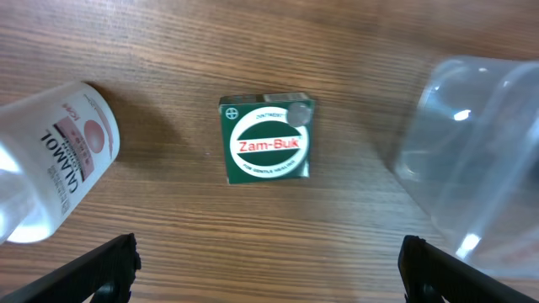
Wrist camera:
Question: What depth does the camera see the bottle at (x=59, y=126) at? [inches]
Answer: 6 inches

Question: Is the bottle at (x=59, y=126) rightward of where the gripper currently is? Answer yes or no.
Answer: No

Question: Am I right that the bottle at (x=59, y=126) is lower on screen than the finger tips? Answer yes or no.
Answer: No

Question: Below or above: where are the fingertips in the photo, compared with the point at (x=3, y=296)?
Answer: Above

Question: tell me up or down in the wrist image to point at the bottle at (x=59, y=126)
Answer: Up

